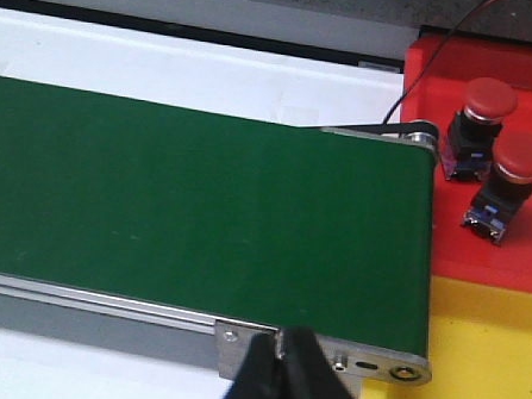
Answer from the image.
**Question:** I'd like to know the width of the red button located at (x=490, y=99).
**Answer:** 0.035 m.

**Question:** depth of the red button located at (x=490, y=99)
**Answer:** 0.408 m.

